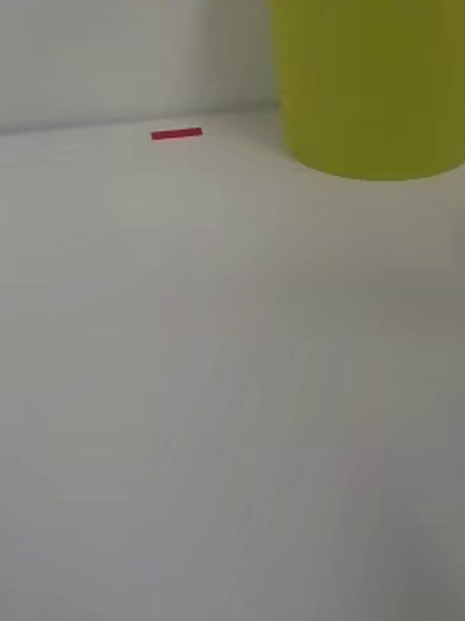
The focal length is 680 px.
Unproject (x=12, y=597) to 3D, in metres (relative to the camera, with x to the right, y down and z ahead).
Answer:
(-0.079, 0.102, 0.256)

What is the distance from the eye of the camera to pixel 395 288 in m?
0.390

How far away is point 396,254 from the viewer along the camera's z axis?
41.8cm

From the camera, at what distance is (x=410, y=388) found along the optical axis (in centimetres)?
32.6

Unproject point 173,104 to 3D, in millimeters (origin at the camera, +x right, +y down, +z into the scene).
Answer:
(-56, -193, 617)

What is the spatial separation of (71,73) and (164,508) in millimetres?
440

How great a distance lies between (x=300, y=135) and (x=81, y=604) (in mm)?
372

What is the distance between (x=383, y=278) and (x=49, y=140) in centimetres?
35.0

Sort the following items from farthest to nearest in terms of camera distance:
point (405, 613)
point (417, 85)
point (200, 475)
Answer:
point (417, 85)
point (200, 475)
point (405, 613)

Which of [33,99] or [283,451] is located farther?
[33,99]

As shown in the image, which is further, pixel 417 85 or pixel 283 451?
pixel 417 85

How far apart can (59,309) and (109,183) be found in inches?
6.31

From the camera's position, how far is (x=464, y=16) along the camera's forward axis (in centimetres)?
42.4

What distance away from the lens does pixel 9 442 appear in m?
0.316

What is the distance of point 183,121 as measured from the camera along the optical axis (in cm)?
61.2

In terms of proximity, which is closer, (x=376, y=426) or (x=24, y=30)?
(x=376, y=426)

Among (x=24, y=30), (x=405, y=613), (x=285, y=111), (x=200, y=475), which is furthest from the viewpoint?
(x=24, y=30)

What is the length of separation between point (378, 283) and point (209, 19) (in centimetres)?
32.0

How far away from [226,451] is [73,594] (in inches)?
3.28

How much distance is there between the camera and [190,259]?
42.7 cm

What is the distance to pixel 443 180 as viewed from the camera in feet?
1.616

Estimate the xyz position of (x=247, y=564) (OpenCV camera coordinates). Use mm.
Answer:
(5, 92, 260)

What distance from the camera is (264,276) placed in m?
0.408
